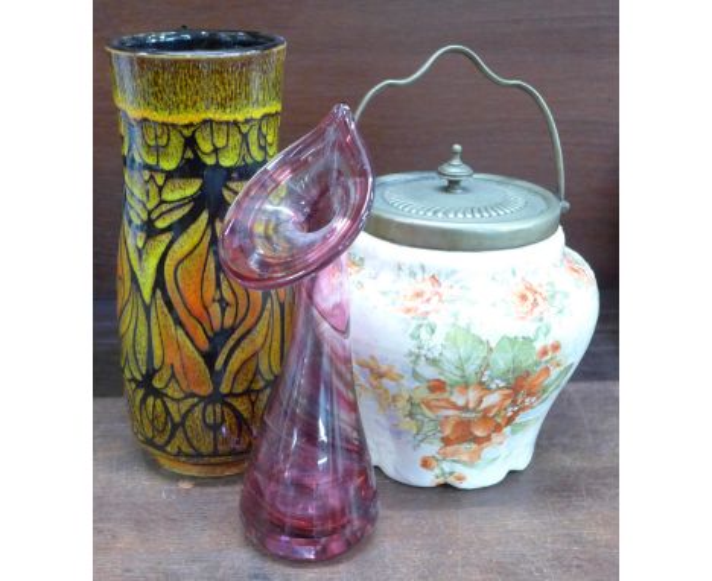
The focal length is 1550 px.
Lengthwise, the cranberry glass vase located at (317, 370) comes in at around 24 centimeters.
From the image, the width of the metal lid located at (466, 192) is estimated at 12 centimeters.
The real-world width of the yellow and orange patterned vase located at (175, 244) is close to 10 centimeters.
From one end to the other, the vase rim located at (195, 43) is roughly 11 centimeters.
